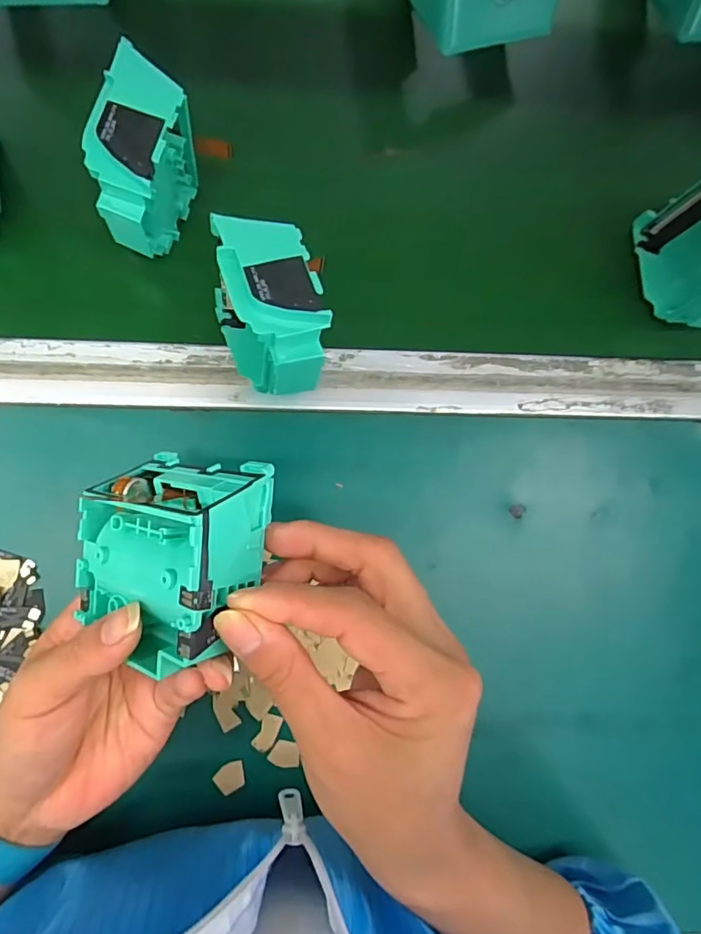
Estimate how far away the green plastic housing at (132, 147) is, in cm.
29.7
